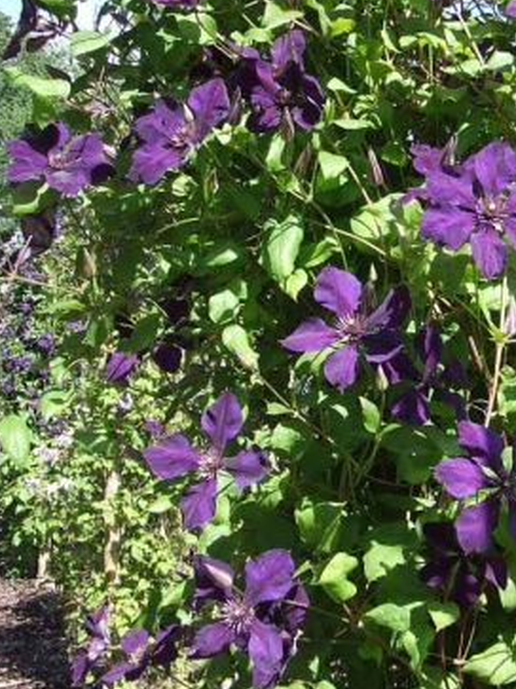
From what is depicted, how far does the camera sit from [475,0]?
4.67ft

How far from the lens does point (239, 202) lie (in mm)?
1345

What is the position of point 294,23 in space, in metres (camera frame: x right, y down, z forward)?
(0.05, -0.42, 1.37)

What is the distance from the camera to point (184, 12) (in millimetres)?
1373

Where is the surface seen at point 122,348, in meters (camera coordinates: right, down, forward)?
(-0.20, 0.00, 1.59)

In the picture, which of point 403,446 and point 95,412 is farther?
point 95,412

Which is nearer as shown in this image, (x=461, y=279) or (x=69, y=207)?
(x=461, y=279)

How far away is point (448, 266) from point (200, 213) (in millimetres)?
411

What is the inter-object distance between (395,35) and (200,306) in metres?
0.47

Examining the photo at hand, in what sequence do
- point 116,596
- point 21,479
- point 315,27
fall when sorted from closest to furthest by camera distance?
point 315,27 → point 116,596 → point 21,479

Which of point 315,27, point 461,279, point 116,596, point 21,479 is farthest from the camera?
point 21,479

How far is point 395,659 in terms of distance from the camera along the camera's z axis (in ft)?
4.52

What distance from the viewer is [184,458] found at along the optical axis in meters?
1.32

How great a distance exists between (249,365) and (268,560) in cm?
24

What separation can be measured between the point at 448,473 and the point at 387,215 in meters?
0.31

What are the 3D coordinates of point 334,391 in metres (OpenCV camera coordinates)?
(0.09, 0.06, 1.31)

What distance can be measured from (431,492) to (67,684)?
12.2 feet

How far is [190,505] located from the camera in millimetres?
1258

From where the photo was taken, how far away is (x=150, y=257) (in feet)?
5.18

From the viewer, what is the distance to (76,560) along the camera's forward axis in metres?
4.87

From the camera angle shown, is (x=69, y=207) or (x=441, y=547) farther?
(x=69, y=207)

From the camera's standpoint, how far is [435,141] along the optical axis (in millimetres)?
1452

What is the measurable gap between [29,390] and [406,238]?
21.3 feet
